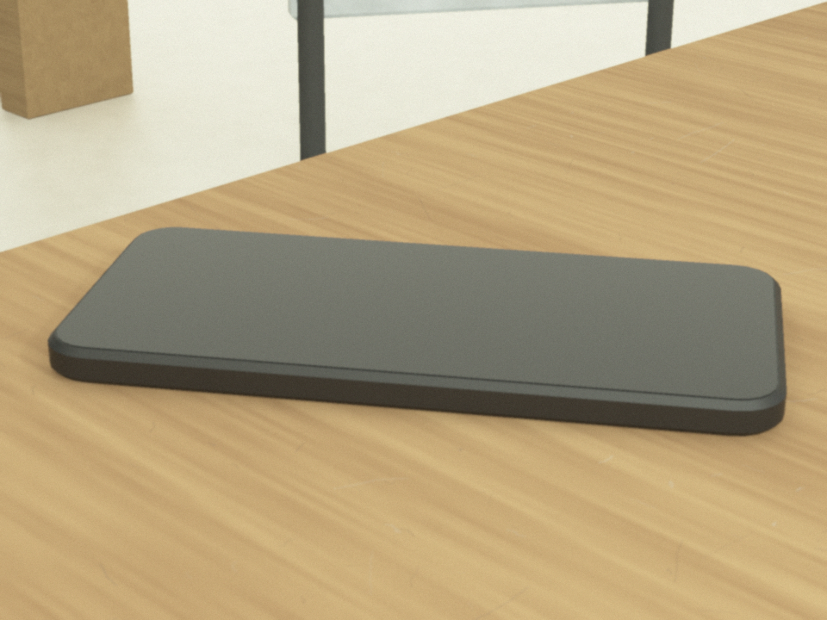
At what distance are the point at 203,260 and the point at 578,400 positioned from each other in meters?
0.107

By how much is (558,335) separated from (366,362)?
43mm

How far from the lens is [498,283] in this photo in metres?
0.400

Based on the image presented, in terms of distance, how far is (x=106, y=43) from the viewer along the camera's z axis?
140.87 inches

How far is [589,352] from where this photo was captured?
14.42 inches

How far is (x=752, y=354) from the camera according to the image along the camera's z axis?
0.366 meters

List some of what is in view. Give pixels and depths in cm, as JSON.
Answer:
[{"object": "phone", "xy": [436, 330], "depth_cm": 37.6}]

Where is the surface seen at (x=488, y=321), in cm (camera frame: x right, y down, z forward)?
(1.6, 0.3, 38.0)

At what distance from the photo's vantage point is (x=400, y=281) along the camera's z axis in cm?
40.1

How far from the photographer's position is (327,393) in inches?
14.16

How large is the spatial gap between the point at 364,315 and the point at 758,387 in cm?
8.7

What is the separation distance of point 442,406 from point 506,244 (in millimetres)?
98

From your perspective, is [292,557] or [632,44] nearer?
[292,557]

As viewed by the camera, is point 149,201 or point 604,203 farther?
point 149,201

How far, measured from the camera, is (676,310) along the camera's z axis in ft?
1.269

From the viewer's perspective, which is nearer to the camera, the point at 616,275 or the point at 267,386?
the point at 267,386

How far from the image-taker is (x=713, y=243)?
1.465ft

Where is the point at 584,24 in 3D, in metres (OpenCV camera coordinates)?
(0.414, -0.691, 4.222)
